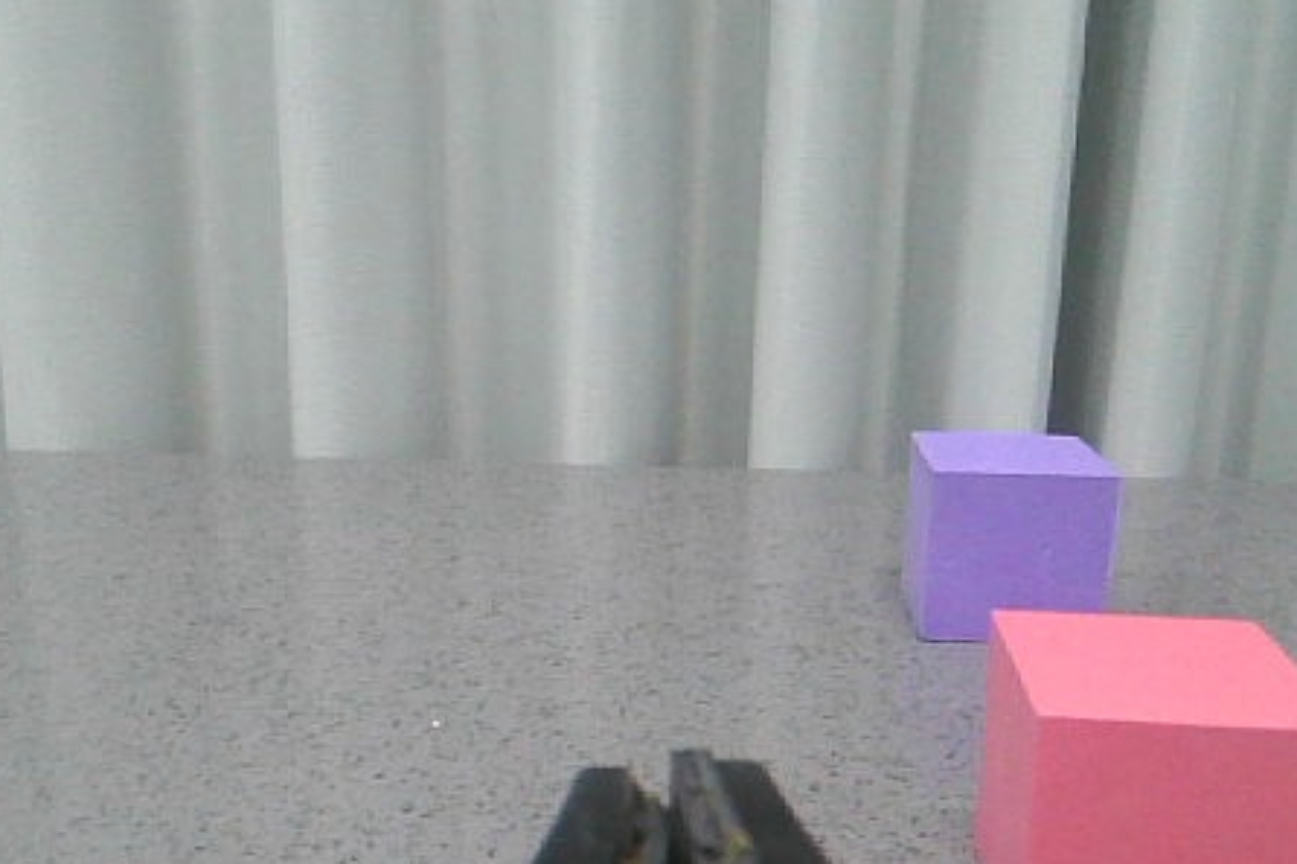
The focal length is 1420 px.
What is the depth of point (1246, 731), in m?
0.273
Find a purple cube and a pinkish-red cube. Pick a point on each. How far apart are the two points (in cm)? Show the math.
Purple cube: at (1013, 513), depth ≈ 46.9 cm
Pinkish-red cube: at (1167, 766), depth ≈ 27.7 cm
Difference across the image ≈ 5.5 cm
Depth difference = 46.9 − 27.7 = 19.2 cm
Straight-line distance = √(difference across the image² + depth difference²) = √(5.5² + 19.2²) = 20.0 cm
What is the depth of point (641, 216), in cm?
69.6
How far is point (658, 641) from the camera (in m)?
0.478
